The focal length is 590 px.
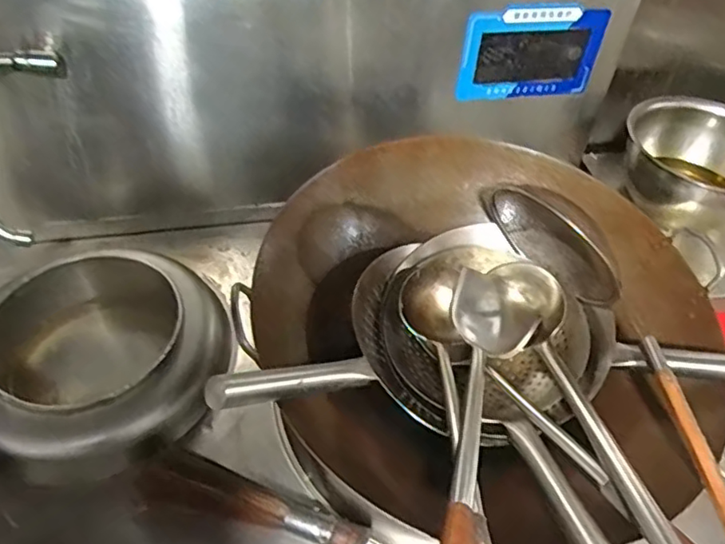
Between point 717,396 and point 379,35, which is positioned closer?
point 717,396

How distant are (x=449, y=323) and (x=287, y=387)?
0.35m

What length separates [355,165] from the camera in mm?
888

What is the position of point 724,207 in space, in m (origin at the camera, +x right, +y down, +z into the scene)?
(0.628, -0.112, 1.005)

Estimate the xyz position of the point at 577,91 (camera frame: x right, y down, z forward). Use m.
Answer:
(0.393, -0.329, 1.056)

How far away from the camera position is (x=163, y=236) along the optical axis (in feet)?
3.61

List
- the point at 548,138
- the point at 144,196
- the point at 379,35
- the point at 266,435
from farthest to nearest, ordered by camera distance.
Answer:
the point at 548,138 → the point at 144,196 → the point at 379,35 → the point at 266,435

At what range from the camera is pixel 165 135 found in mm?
971

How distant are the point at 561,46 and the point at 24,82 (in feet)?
2.80

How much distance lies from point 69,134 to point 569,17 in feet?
2.75

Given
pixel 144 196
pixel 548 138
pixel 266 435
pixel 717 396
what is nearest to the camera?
pixel 717 396

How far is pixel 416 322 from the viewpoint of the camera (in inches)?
34.66

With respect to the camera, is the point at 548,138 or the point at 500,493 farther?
the point at 548,138

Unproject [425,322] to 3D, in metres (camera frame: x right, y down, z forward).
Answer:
(0.095, 0.074, 0.885)

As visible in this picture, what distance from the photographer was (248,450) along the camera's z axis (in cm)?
83.7

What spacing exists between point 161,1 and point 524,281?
0.63m

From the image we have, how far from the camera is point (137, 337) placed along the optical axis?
40.18 inches

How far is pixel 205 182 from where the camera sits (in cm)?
104.5

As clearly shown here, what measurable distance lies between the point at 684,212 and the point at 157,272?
3.017ft

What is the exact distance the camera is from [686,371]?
710mm

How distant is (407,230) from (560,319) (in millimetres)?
269

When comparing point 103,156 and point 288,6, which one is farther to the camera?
point 103,156

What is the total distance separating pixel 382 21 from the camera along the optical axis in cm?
93.1
